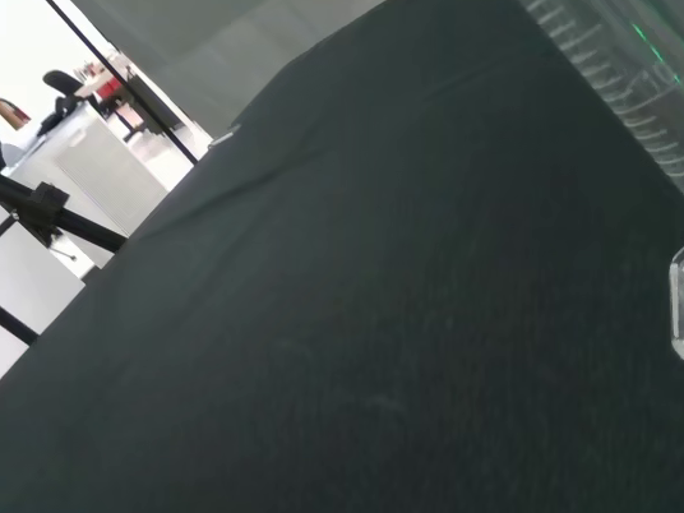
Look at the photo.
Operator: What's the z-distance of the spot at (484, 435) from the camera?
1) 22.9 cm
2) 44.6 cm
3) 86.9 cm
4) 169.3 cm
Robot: 1
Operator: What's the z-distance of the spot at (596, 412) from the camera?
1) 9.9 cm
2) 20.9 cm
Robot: 2
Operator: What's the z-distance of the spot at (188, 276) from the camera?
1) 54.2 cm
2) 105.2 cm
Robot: 1
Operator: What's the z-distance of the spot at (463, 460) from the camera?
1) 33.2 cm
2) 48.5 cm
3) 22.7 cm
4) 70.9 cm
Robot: 3
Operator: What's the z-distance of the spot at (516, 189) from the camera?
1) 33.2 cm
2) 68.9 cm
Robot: 1
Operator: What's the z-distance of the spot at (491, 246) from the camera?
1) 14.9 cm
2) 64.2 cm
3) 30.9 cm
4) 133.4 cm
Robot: 3
